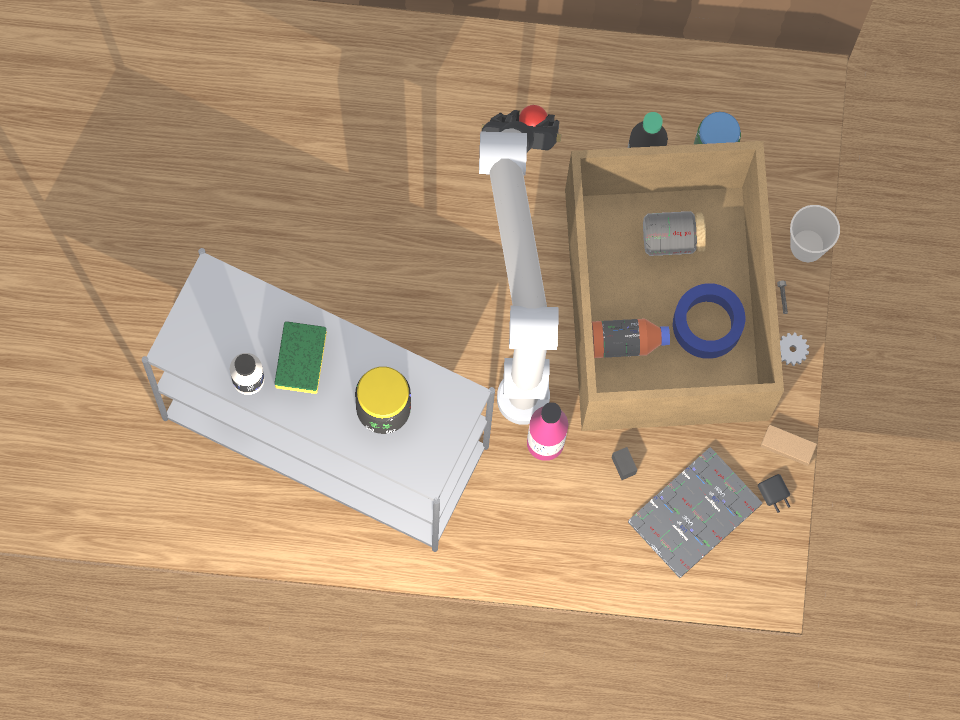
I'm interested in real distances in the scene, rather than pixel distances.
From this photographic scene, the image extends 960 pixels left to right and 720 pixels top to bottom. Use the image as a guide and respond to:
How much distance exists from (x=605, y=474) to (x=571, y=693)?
87.6 cm

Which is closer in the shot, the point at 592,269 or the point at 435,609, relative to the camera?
the point at 592,269

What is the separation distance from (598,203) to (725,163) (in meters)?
0.243

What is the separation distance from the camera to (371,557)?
5.226m

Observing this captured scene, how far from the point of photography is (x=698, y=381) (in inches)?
208.57

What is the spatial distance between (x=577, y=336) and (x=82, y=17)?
97.4 centimetres

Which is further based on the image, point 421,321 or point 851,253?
point 851,253

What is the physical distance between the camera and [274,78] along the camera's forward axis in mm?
5401

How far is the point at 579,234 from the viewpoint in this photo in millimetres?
5124

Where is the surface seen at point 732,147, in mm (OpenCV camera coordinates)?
(393, -331, 5160)

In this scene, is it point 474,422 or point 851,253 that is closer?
point 474,422

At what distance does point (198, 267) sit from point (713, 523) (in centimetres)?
94.0

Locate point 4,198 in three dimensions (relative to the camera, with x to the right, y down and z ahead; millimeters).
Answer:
(-768, -261, 5346)

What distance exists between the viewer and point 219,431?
5249 mm

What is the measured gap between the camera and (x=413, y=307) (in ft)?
17.450

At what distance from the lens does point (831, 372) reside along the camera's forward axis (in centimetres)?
617.4

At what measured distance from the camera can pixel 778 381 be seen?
5.077 m
